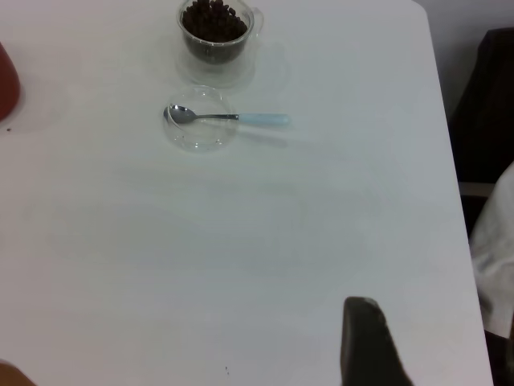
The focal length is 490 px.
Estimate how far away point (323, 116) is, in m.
0.60
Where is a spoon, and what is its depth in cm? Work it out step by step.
Position in the image: (181, 114)
Edges: (164, 113), (287, 123)
Size in pixels = sqrt((287 - 164)**2 + (123 - 113)**2) = 123 px
Actual size ~ 14.5 cm
Depth = focal length * actual size / size in pixels = 490 * 14.5 / 123 = 57.8 cm
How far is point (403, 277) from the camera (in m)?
0.50
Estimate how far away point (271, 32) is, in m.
0.66
